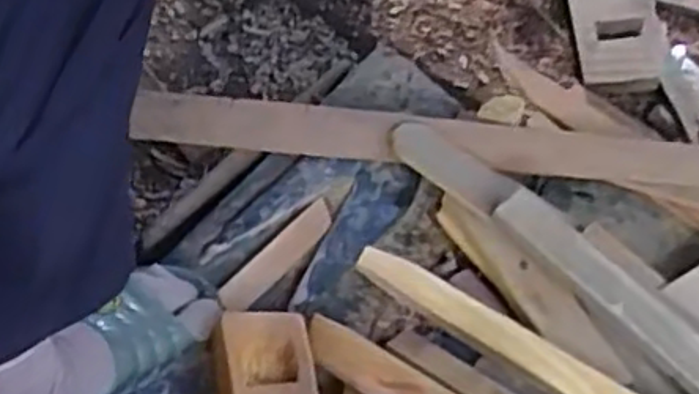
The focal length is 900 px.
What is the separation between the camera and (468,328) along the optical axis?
72.5 centimetres

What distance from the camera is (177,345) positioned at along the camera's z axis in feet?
2.232

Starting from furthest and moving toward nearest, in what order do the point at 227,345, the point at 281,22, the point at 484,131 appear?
the point at 281,22 → the point at 484,131 → the point at 227,345

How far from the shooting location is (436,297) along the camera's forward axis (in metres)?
0.727

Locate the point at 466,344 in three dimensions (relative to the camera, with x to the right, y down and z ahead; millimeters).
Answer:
(87, 113, 735)

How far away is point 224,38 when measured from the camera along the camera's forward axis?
1.756 m

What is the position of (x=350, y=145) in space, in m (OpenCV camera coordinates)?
(-0.001, -0.047, 0.832)

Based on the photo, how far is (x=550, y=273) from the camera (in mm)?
765

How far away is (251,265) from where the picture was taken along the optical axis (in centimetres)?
77.0

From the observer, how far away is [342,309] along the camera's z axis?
0.773 metres

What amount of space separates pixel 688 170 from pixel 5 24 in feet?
2.329

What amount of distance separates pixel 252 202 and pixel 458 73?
3.477ft

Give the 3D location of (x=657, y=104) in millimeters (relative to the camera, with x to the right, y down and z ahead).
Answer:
(568, -178, 1805)

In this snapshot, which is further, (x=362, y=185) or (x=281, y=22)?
(x=281, y=22)

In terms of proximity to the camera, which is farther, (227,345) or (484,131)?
(484,131)

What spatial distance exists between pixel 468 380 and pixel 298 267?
0.164 metres

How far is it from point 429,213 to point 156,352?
298 millimetres

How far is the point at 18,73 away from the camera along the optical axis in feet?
1.155

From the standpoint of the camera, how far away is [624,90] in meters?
1.788

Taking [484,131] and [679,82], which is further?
[679,82]

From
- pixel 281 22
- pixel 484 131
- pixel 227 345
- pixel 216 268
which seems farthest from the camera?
pixel 281 22

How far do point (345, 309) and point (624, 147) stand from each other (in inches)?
12.36

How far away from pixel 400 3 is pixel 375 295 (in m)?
1.182
